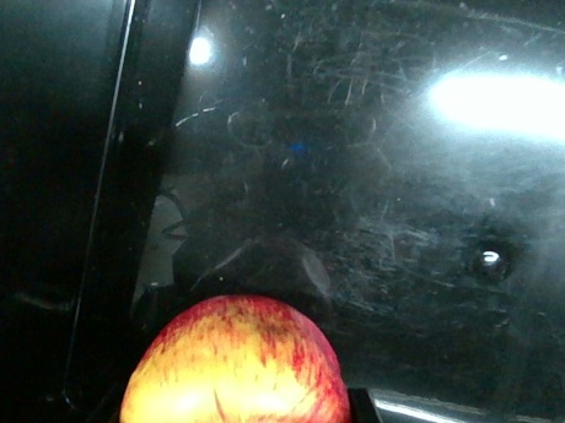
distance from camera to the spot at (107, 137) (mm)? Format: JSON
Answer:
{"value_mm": 177}
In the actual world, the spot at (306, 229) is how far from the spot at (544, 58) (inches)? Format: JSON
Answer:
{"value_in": 4}
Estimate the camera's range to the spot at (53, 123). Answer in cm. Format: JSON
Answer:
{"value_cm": 16}
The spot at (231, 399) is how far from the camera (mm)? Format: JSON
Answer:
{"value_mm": 121}
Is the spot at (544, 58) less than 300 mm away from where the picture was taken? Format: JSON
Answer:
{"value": true}
